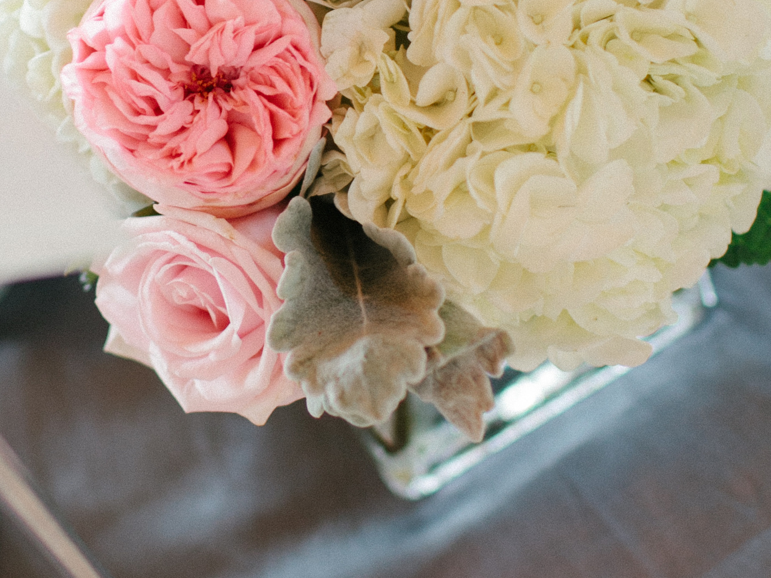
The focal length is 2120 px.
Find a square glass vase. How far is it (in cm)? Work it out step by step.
Position in the image: (514, 412)
Opposite edges: (379, 471), (717, 303)
Size in pixels = √((717 − 379)² + (471 − 303)²) = 377 px
Real size ≈ 10.4 cm
Distance from the camera = focal length × real size / size in pixels = 2120 × 10.4 / 377 = 58.5 cm
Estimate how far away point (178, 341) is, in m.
0.463
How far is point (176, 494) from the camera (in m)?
0.612
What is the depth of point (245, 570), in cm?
59.3
